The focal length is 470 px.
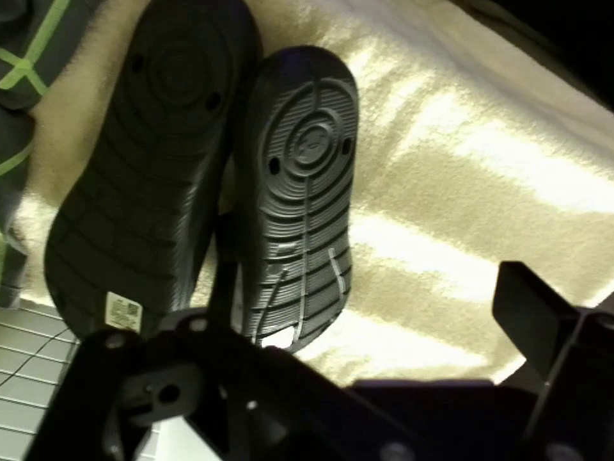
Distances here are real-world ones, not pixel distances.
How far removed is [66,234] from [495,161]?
325mm

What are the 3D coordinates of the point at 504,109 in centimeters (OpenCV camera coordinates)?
(14.2, -8.7, 34.8)

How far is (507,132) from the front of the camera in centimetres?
35.6

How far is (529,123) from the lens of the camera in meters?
0.356

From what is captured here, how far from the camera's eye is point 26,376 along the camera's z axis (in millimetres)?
1187

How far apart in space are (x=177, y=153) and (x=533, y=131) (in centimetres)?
25.9

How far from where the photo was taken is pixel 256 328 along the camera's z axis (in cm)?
35.2

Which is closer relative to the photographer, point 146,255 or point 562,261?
point 146,255

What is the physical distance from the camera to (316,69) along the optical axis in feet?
0.861

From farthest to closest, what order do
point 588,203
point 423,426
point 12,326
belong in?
point 12,326, point 588,203, point 423,426

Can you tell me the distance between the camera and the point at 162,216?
300mm

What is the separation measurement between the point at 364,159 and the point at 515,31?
2.131 feet

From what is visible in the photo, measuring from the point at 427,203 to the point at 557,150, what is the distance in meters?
0.102

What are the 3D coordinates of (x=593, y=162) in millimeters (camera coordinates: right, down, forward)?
(223, -53, 379)

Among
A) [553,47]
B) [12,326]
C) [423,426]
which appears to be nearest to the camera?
[423,426]

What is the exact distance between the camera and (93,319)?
1.075 ft

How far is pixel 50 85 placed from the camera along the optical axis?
29.5cm

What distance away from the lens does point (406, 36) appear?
339mm

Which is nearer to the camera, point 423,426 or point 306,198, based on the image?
point 423,426

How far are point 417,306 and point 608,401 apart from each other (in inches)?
15.04

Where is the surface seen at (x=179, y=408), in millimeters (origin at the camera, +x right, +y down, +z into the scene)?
(-31, 44, 114)

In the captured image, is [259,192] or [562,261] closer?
[259,192]

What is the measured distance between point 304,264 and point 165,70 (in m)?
0.161
